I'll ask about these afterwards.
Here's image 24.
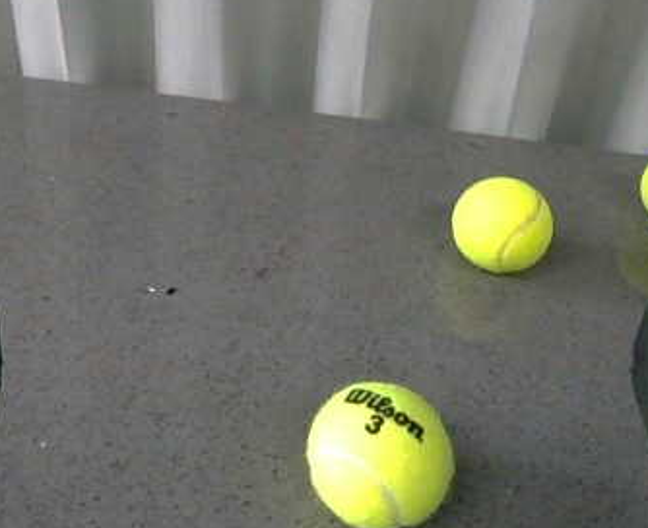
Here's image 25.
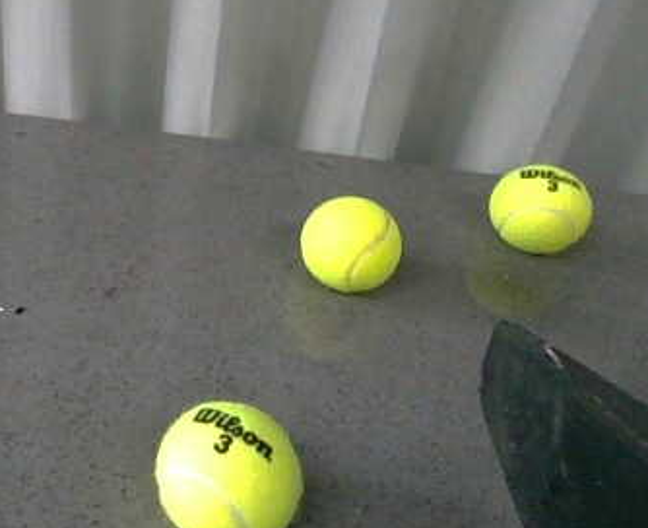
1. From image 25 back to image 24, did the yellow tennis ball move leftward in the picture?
no
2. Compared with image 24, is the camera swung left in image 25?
no
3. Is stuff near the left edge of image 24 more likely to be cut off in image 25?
yes
